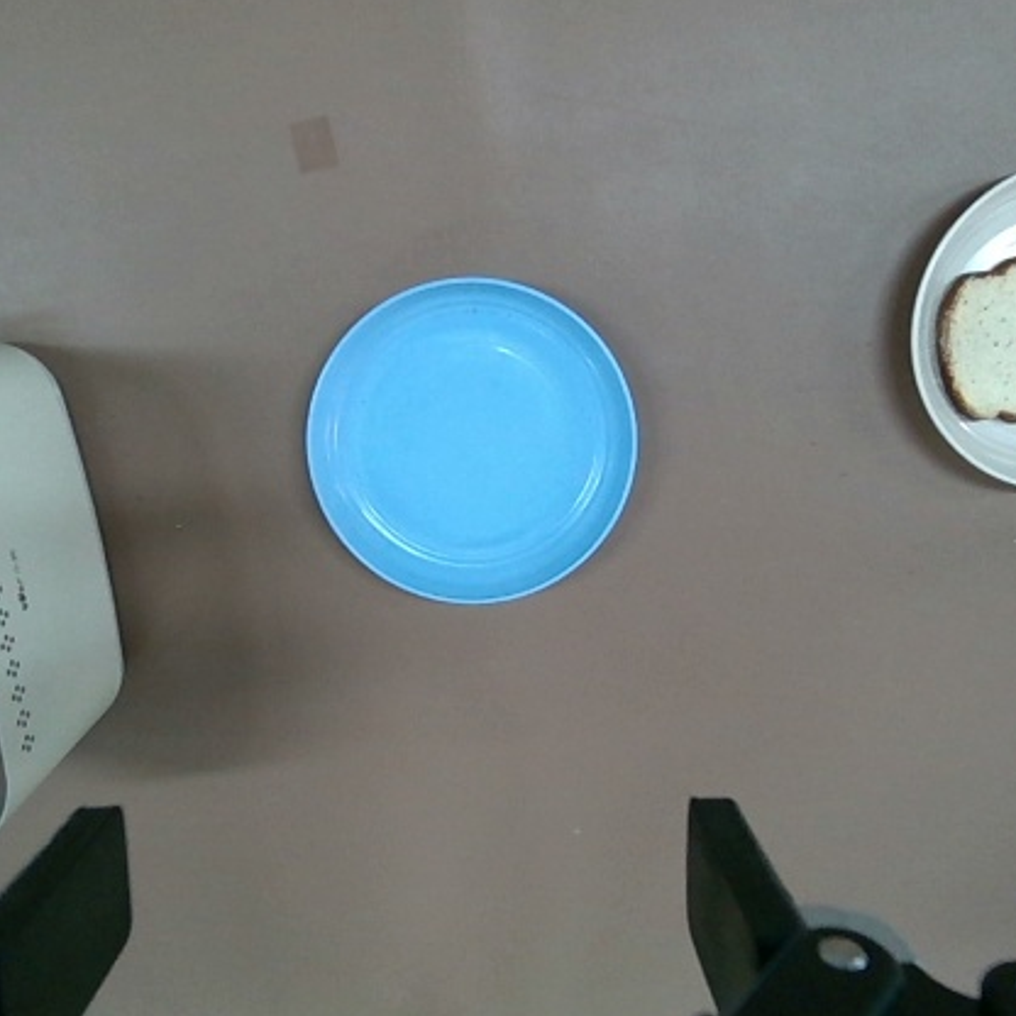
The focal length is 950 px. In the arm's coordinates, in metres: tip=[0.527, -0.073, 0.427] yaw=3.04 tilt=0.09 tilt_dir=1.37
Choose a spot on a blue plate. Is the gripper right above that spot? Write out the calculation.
Blue plate: at (475, 443)
Where the gripper would land: (464, 439)
Offset right in the image ≈ 0.006 m
Offset up in the image ≈ -0.002 m
Image right, in the arm's axes = (cos(yaw), sin(yaw)) = (cos(3.04), sin(3.04)) = (-0.995, 0.101)
Image up, in the arm's axes = (-sin(yaw), cos(yaw)) = (-0.101, -0.995)
Move = offset right × image right + offset up × image up = 0.006 × (-0.995, 0.101) + (-0.002) × (-0.101, -0.995) = (-0.006, 0.003) m
Target = tip + move = (0.527, -0.073) + (-0.006, 0.003) = (0.521, -0.070) m
Distance to move = √((-0.006)² + 0.003²) = 0.007 m
Lined up (within 0.02 m)? 0.007 < 0.02, so yes
